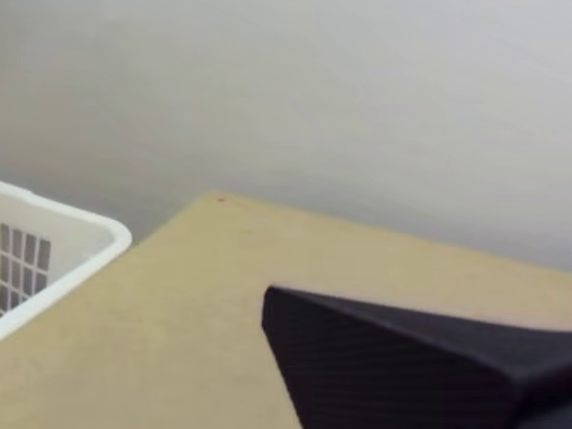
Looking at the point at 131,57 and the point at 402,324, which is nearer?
the point at 402,324

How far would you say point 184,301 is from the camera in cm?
38.2

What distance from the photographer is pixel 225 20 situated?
1.960ft

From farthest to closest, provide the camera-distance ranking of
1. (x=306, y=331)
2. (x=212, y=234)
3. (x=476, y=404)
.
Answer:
1. (x=212, y=234)
2. (x=306, y=331)
3. (x=476, y=404)

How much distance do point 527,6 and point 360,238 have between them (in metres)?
0.329

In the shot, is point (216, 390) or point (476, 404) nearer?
point (476, 404)

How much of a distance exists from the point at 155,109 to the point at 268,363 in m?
0.429

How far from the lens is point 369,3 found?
1.839ft

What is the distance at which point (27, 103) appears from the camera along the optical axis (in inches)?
27.17

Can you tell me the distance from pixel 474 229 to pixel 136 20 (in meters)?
0.503

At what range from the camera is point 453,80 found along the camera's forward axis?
57.0 centimetres

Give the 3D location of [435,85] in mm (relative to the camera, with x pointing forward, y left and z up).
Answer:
(576, -181, 141)

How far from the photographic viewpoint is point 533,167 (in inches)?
22.75

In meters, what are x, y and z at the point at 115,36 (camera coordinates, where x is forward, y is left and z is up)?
(0.631, 0.218, 0.236)

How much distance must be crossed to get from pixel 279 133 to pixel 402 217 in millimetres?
184

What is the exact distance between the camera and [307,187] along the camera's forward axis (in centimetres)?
64.5

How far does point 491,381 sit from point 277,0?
1.922 feet

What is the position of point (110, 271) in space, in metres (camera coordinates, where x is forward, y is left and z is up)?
(0.402, 0.140, -0.048)

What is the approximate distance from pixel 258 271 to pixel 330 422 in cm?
36.1

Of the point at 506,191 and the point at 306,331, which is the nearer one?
the point at 306,331

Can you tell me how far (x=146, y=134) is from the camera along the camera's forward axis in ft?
2.186

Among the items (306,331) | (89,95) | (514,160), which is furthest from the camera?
(89,95)

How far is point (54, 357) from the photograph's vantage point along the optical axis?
29.1cm
